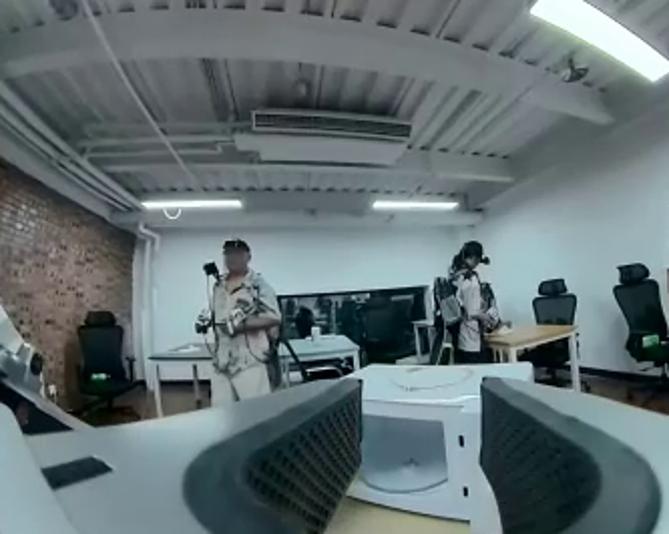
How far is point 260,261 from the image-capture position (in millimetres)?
4884

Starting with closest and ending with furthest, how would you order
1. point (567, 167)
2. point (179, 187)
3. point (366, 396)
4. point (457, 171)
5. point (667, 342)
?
1. point (366, 396)
2. point (667, 342)
3. point (567, 167)
4. point (457, 171)
5. point (179, 187)

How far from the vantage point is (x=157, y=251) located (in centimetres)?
482.0

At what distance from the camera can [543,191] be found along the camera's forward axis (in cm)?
311.8

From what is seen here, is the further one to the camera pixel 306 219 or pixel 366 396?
pixel 306 219

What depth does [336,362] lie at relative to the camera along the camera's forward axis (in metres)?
2.941

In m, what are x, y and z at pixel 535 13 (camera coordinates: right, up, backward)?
(0.835, 1.158, -0.880)

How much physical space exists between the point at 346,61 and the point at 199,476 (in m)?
2.178

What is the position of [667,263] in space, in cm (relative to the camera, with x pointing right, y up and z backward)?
(222.9, -5.0, -127.8)

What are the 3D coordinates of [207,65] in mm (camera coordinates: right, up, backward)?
(-1103, 1558, -2167)

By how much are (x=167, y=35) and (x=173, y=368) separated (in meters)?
4.443

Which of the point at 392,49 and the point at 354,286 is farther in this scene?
the point at 354,286

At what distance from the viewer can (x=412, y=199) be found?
390.0cm

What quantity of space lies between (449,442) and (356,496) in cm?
27.5

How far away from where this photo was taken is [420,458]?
66.5cm

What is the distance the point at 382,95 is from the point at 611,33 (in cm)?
198.6

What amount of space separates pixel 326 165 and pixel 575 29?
2.746m

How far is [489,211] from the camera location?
431.1 centimetres

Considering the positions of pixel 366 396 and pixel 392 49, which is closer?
pixel 366 396

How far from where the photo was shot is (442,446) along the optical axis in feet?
2.193

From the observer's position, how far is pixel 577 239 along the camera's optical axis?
2656mm

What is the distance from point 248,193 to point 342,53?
3.295 m

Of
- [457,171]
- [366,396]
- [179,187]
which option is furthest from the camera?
[179,187]
